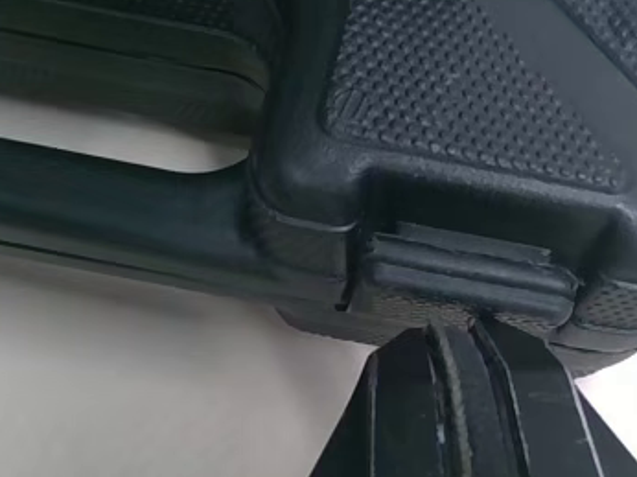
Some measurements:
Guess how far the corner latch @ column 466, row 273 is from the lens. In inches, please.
3.8 inches
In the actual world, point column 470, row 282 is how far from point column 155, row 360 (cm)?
6.6 centimeters
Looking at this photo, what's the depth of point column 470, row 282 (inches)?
3.8 inches
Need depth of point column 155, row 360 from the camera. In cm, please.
13.6 centimeters
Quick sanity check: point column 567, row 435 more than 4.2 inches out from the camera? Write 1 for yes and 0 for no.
0
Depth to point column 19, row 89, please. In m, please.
0.155 meters
